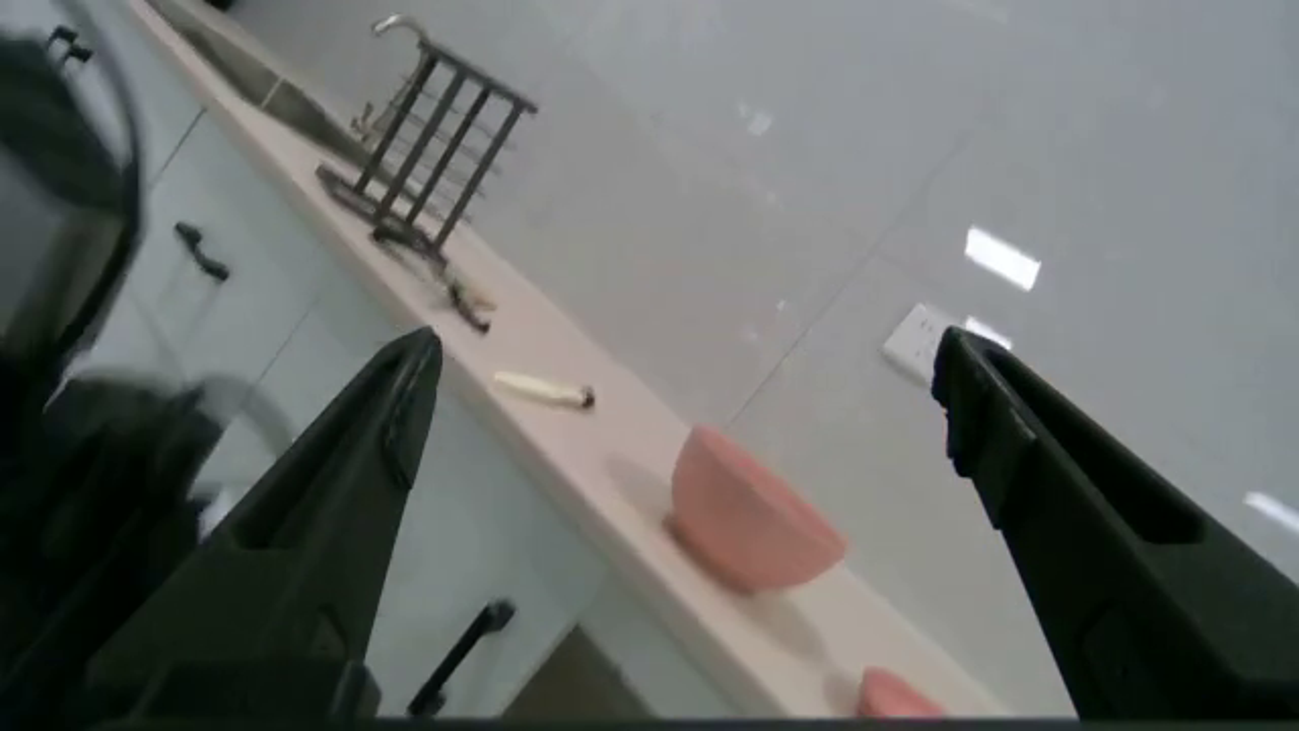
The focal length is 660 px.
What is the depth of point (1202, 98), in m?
0.827
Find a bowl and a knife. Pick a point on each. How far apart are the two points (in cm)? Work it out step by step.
Bowl: at (751, 524), depth: about 43.0 cm
Knife: at (540, 388), depth: about 54.9 cm
Gap across the image: about 17.8 cm
Depth gap = 54.9 - 43.0 = 11.9 cm
Distance = sqrt(gap across the image^2 + depth gap^2) = sqrt(17.8^2 + 11.9^2) = 21.4 cm
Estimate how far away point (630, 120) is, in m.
1.281
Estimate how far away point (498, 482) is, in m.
0.471
